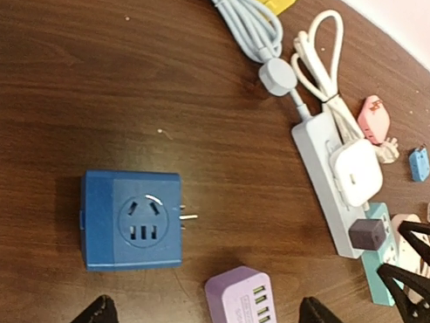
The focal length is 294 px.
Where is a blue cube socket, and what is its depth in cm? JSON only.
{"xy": [131, 220], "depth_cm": 16.5}
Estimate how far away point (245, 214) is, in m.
0.272
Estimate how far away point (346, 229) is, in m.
0.299
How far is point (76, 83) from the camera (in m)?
0.216
